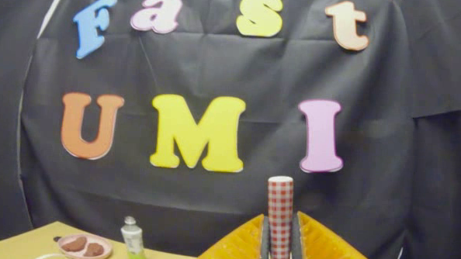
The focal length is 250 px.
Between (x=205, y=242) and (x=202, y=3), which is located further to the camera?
(x=202, y=3)

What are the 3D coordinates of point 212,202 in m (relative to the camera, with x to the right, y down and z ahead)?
(-0.077, 0.309, 0.893)

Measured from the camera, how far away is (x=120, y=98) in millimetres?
958

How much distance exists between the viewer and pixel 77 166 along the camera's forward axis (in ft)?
3.063

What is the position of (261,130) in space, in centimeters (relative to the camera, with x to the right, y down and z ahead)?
(11.5, 0.2, 92.1)

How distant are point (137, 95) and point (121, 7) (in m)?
0.554

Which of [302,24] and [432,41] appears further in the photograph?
[302,24]

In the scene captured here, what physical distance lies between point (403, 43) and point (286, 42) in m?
0.551

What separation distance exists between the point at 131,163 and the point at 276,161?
56.4 cm

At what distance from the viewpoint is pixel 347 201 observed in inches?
33.54

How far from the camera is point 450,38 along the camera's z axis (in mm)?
531

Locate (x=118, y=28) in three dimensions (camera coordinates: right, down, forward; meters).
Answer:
(-0.553, -0.514, 0.995)

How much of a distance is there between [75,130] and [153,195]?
0.474 metres

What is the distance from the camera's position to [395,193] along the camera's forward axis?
80.9 cm

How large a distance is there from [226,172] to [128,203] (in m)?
0.434

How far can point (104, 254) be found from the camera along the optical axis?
69.3 cm

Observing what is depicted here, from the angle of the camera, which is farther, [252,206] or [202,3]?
[202,3]

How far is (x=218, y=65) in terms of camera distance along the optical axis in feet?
3.136

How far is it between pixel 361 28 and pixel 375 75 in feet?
0.898

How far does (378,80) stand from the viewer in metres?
0.893

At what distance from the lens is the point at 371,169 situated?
0.851m
